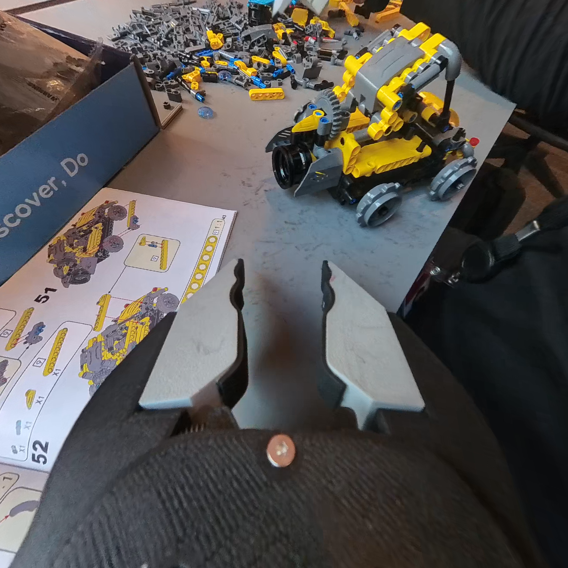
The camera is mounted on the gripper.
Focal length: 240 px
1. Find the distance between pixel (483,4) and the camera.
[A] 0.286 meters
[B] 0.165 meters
[A]
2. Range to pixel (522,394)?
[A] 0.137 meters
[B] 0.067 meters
[A]
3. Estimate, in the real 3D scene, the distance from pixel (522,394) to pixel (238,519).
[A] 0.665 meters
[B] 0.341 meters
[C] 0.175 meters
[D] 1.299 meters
[C]
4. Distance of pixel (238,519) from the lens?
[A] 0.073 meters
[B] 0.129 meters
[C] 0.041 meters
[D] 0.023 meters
[C]
